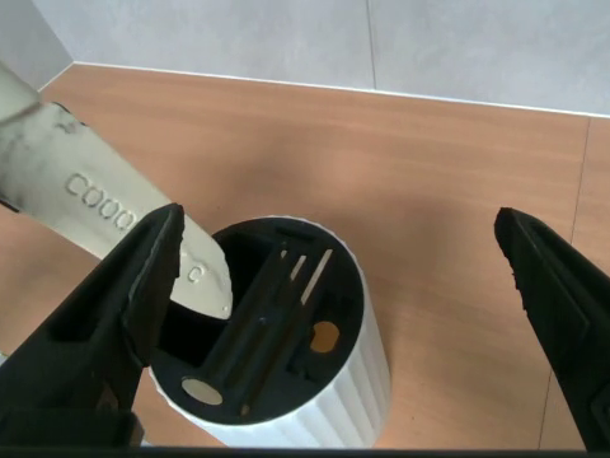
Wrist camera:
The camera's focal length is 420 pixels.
Which one is more distant from the lens: point [92, 210] or point [224, 150]?
Answer:
point [224, 150]
Let me know the depth of point [453, 194]. No need to be exact. Say it as you would aloud.
Answer:
five hundred fifty-four millimetres
What's the depth of point [407, 102] in this frame? No need to be exact. Say it as you would aloud.
Answer:
six hundred seventy-four millimetres
Checking: how far is point [308, 191] from my camera right now? No need to be exact. Say it as you would aloud.
Answer:
six hundred twenty-three millimetres
Work out how far point [508, 365] is from the camera's viewpoint. No need to be exact. Say it as you would aloud.
Answer:
four hundred two millimetres
Along the viewing direction, how far away is point [384, 439]? No need to be exact. Say it as you would aloud.
Answer:
three hundred eighty-eight millimetres
How long would a straight line from point [224, 150] to point [508, 365] be? No need to be exact. Say it as you would aloud.
Answer:
five hundred forty-nine millimetres
